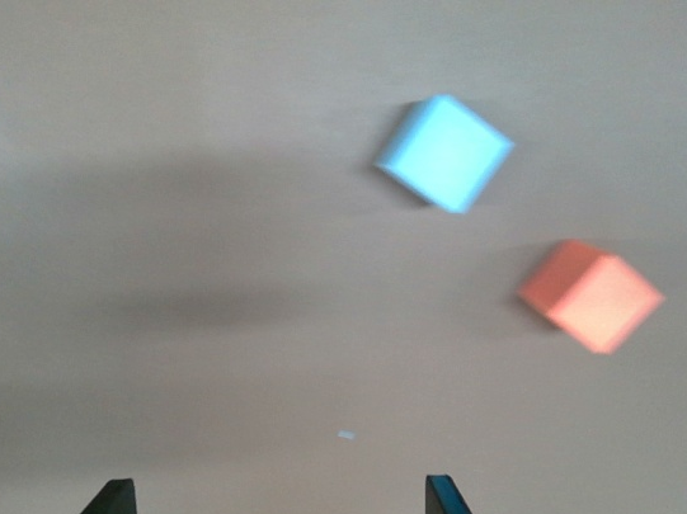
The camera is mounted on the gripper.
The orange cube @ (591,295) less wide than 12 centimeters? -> Yes.
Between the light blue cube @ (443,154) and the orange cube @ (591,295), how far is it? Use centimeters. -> 16.2 centimeters.
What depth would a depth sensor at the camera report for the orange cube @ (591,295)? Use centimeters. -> 37.8 centimeters.
